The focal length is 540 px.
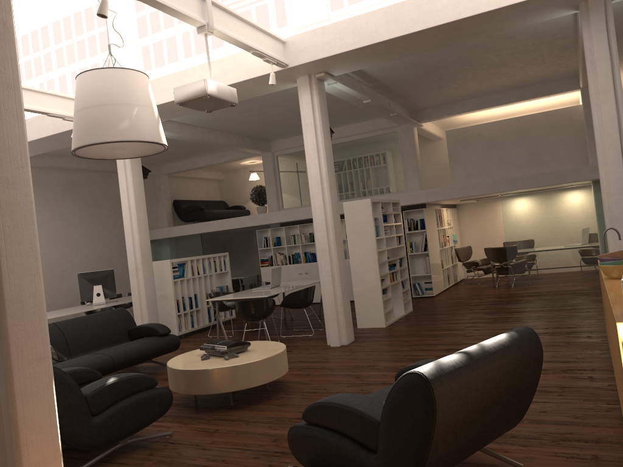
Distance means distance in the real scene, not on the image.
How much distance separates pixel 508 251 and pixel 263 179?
11396mm

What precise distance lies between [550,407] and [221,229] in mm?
13409

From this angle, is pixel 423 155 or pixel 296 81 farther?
pixel 423 155

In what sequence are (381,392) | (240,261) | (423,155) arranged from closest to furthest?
(381,392) < (423,155) < (240,261)

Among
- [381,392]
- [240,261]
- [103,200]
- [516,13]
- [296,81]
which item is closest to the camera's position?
[381,392]

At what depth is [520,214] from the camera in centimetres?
1390

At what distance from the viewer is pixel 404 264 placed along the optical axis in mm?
13035

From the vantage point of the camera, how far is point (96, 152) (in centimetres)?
803

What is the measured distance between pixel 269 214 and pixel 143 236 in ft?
17.4

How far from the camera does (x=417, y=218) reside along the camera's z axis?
15.5 meters

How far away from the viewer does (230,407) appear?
6.85 m

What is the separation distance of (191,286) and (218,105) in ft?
22.4

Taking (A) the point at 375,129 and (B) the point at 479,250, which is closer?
(A) the point at 375,129

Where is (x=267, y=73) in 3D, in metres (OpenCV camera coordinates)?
(-0.76, -2.81, 9.49)

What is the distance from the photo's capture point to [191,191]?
21.9m

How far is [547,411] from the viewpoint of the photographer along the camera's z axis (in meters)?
5.43

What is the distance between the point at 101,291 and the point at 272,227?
588 cm

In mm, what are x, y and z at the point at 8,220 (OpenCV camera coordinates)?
(-2417, -104, 4308)

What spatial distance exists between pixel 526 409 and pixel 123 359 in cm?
636

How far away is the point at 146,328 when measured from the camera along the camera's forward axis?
9691mm

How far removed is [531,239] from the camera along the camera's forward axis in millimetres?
13810

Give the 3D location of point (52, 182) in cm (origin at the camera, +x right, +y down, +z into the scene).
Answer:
(-774, -154, 1613)

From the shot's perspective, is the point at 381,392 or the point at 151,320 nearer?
the point at 381,392
